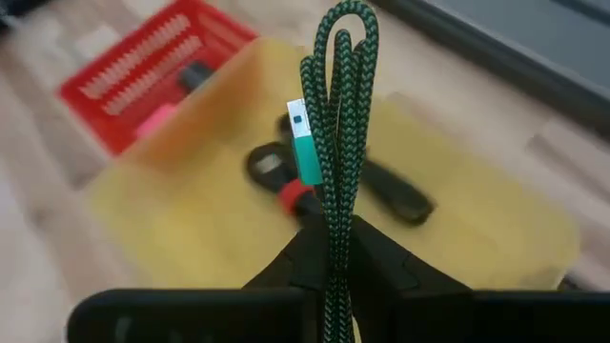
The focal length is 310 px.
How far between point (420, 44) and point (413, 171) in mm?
144

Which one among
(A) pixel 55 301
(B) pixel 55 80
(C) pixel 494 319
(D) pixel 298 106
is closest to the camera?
(C) pixel 494 319

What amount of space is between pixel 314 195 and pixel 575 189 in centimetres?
20.7

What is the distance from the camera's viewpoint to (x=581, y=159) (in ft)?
0.822

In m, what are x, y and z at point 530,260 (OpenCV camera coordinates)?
(0.151, 0.059, 0.207)

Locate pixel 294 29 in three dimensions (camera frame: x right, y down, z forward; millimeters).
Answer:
(-13, -162, 344)

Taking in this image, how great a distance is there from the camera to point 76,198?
0.946ft

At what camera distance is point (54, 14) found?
400 millimetres

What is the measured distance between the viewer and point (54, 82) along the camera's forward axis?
35.2 cm

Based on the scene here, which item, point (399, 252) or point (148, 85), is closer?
point (399, 252)

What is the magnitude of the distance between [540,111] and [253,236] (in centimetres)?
27.4

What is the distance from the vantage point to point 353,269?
0.287ft

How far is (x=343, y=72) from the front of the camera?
0.309 ft

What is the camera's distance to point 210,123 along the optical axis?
0.264 m

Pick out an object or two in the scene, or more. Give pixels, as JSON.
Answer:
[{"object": "folded green braided cable", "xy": [333, 124]}]

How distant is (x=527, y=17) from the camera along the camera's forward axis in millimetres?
307

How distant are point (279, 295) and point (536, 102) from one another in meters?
0.328

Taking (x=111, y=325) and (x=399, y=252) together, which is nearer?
(x=111, y=325)
